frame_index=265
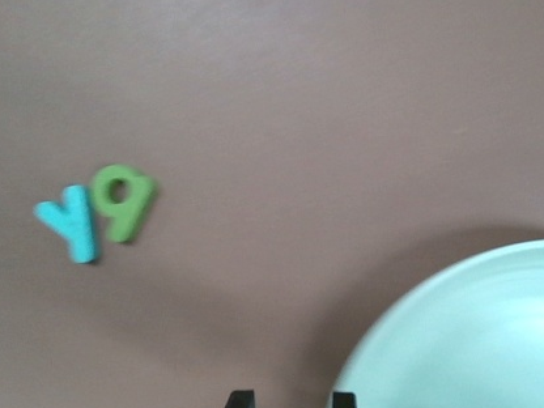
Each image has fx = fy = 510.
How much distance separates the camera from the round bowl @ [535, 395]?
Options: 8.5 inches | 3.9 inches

8.5 inches

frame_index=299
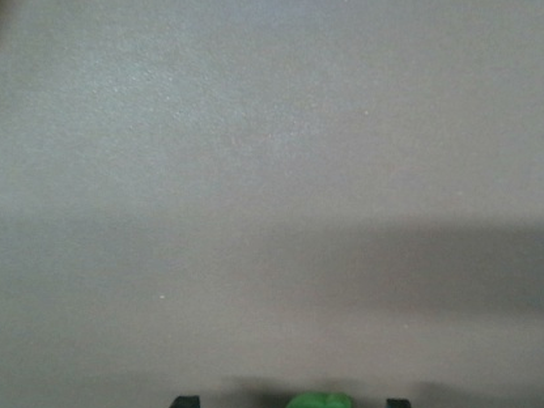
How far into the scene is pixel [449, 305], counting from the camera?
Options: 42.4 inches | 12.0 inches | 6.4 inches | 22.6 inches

6.4 inches

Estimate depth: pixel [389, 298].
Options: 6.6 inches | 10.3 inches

6.6 inches

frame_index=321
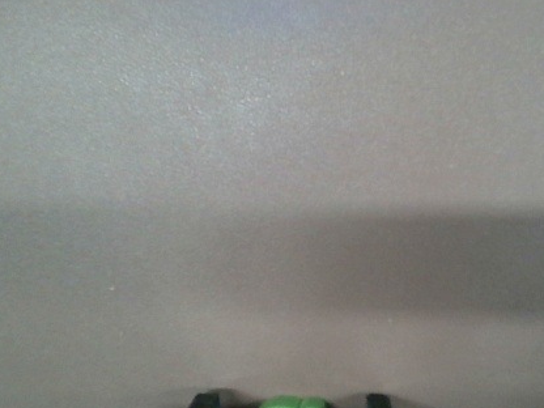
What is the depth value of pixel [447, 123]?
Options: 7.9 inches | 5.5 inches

5.5 inches

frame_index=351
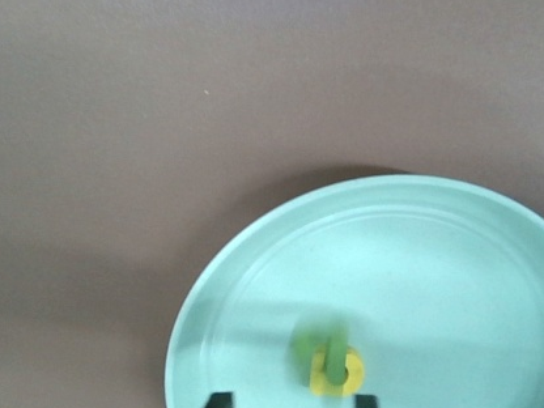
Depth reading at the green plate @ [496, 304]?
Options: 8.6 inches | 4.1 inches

8.6 inches

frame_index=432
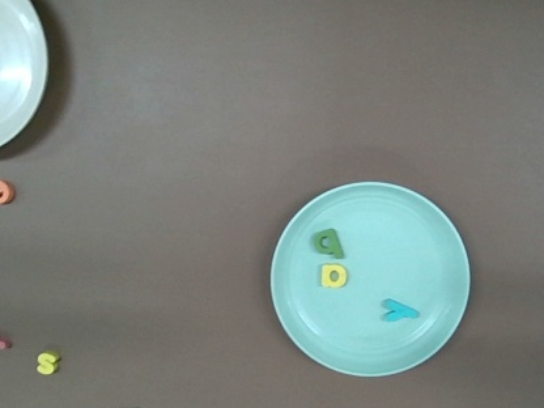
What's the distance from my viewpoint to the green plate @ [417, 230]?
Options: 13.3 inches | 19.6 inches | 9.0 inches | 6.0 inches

19.6 inches

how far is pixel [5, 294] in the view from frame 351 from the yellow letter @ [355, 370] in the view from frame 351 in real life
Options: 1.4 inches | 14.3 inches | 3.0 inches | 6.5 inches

6.5 inches

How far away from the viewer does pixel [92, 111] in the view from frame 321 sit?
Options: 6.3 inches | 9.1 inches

6.3 inches

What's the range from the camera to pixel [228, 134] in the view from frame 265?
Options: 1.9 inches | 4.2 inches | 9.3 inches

9.3 inches

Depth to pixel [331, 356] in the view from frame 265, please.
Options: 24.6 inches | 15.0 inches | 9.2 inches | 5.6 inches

9.2 inches

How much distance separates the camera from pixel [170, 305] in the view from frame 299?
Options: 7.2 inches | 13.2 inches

7.2 inches

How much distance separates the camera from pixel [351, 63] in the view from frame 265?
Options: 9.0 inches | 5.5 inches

9.0 inches

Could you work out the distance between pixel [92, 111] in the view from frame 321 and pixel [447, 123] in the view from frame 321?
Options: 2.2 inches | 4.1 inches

4.1 inches

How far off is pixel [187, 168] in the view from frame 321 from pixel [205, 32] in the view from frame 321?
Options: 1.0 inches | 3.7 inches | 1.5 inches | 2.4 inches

1.5 inches

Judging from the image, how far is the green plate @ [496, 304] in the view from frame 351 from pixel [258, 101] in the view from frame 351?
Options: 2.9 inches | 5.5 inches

5.5 inches

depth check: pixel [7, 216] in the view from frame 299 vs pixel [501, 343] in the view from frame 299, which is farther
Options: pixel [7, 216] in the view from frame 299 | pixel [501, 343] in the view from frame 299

pixel [7, 216] in the view from frame 299

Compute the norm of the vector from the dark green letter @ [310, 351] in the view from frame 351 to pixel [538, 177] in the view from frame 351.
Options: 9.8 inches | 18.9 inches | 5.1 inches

5.1 inches

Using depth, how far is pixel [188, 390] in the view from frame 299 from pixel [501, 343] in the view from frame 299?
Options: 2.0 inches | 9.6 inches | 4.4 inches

4.4 inches

